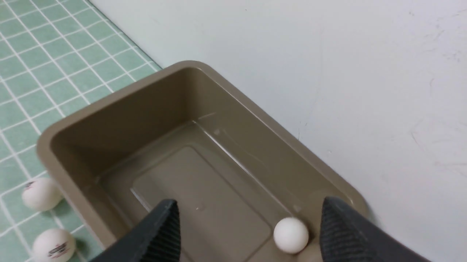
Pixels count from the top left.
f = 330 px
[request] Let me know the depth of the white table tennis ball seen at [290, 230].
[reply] Close to 37.8 cm.
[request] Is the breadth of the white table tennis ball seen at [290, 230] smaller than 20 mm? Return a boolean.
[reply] false
